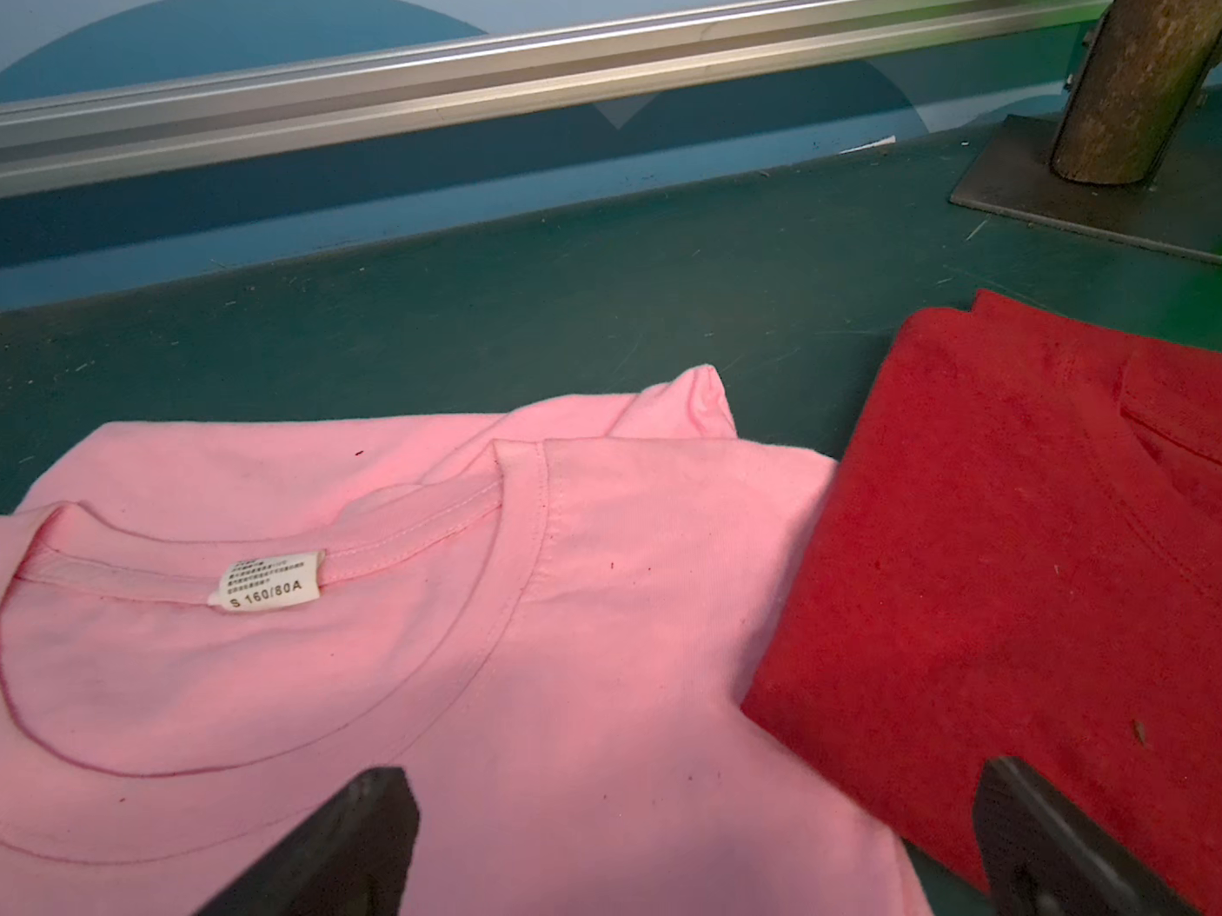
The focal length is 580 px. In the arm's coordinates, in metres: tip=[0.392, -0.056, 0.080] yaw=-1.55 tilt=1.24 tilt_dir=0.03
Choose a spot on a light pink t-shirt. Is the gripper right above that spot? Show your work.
Light pink t-shirt: at (524, 646)
Spot straight below the gripper: (712, 827)
Error right in the picture ≈ -0.054 m
Error up in the picture ≈ 0.043 m
Picture right, in the arm's axes = (cos(yaw), sin(yaw)) = (cos(-1.55), sin(-1.55)) = (0.021, -1.000)
Picture up, in the arm's axes = (-sin(yaw), cos(yaw)) = (1.000, 0.021)
Move = error right × picture right + error up × picture up = -0.054 × (0.021, -1.000) + 0.043 × (1.000, 0.021) = (0.042, 0.055) m
Goal = tip + move = (0.392, -0.056) + (0.042, 0.055) = (0.434, -0.001) m
Length of the move = √(0.042² + 0.055²) = 0.069 m
Lined up (within 0.02 m)? 0.069 ≥ 0.02, so no
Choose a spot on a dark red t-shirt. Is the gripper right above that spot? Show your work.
Dark red t-shirt: at (1074, 595)
Spot straight below the gripper: (712, 827)
Error right in the picture ≈ 0.109 m
Error up in the picture ≈ 0.053 m
Picture right, in the arm's axes = (cos(yaw), sin(yaw)) = (cos(-1.55), sin(-1.55)) = (0.021, -1.000)
Picture up, in the arm's axes = (-sin(yaw), cos(yaw)) = (1.000, 0.021)
Move = error right × picture right + error up × picture up = 0.109 × (0.021, -1.000) + 0.053 × (1.000, 0.021) = (0.055, -0.108) m
Goal = tip + move = (0.392, -0.056) + (0.055, -0.108) = (0.447, -0.164) m
Length of the move = √(0.055² + (-0.108)²) = 0.121 m
Lined up (within 0.02 m)? 0.121 ≥ 0.02, so no
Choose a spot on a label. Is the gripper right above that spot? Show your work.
Label: at (263, 584)
Spot straight below the gripper: (712, 827)
Error right in the picture ≈ -0.145 m
Error up in the picture ≈ 0.065 m
Picture right, in the arm's axes = (cos(yaw), sin(yaw)) = (cos(-1.55), sin(-1.55)) = (0.021, -1.000)
Picture up, in the arm's axes = (-sin(yaw), cos(yaw)) = (1.000, 0.021)
Move = error right × picture right + error up × picture up = -0.145 × (0.021, -1.000) + 0.065 × (1.000, 0.021) = (0.062, 0.146) m
Goal = tip + move = (0.392, -0.056) + (0.062, 0.146) = (0.454, 0.090) m
Length of the move = √(0.062² + 0.146²) = 0.159 m
Lined up (within 0.02 m)? 0.159 ≥ 0.02, so no
